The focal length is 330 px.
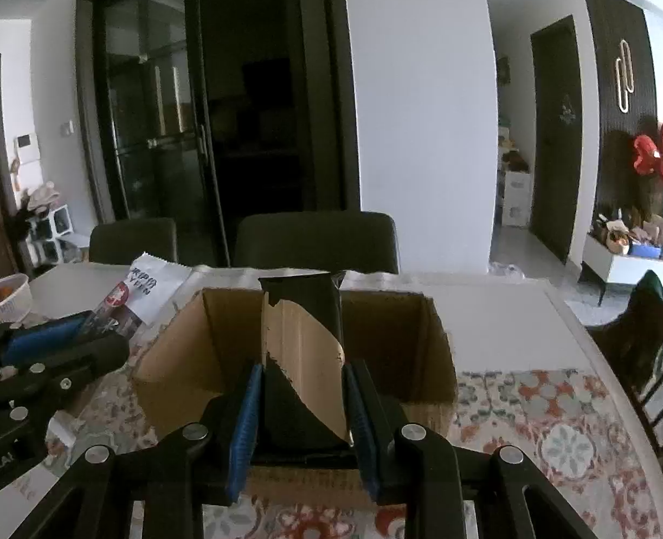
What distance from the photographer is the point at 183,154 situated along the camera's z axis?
1.544 m

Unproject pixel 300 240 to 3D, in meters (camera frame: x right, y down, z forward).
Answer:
(-0.068, -0.064, 0.738)

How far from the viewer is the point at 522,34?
7.958ft

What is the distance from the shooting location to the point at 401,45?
43.05 inches

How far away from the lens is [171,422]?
0.211 m

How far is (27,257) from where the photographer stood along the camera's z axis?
153.8 cm

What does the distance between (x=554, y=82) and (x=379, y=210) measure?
247.6 centimetres

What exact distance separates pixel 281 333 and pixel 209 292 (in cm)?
23.1

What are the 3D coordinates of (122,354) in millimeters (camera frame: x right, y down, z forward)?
(-94, 39, 126)

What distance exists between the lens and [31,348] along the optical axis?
10.3 cm

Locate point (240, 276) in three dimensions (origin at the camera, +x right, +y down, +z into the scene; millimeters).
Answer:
(-197, 16, 707)

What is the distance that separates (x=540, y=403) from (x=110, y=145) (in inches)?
84.64

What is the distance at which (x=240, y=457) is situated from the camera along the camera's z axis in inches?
2.77

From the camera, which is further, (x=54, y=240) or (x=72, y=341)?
(x=54, y=240)

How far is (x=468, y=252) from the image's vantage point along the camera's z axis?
1.424 meters

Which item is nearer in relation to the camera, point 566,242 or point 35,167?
point 35,167

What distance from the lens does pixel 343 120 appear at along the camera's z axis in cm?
125.8

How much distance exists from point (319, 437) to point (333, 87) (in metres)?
1.491

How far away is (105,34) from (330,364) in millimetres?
2231

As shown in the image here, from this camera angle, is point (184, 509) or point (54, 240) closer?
point (184, 509)

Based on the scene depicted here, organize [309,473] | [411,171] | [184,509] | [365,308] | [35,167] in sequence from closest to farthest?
[184,509]
[309,473]
[365,308]
[411,171]
[35,167]

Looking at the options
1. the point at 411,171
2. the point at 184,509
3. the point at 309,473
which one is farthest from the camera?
the point at 411,171

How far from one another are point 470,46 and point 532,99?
2328mm
